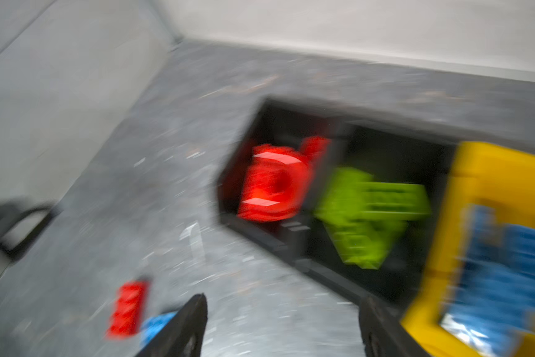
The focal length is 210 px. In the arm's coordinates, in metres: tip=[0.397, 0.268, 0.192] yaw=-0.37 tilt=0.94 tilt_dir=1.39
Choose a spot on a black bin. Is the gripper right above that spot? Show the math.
Black bin: at (331, 276)
Going straight down, the gripper lands at: (320, 296)
Gap right in the image ≈ 0.017 m
Gap up in the image ≈ 0.019 m
Image right, in the arm's axes = (cos(yaw), sin(yaw)) = (cos(-0.37), sin(-0.37)) = (0.932, -0.362)
Image up, in the arm's axes = (-sin(yaw), cos(yaw)) = (0.362, 0.932)
Move = gap right * image right + gap up * image up = 0.017 * (0.932, -0.362) + 0.019 * (0.362, 0.932) = (0.023, 0.012) m
Goal = tip + move = (0.397, 0.268) + (0.023, 0.012) = (0.420, 0.280) m
Distance to move = sqrt(0.023^2 + 0.012^2) = 0.026 m
Lined up (within 0.02 m)? 0.026 >= 0.02, so no
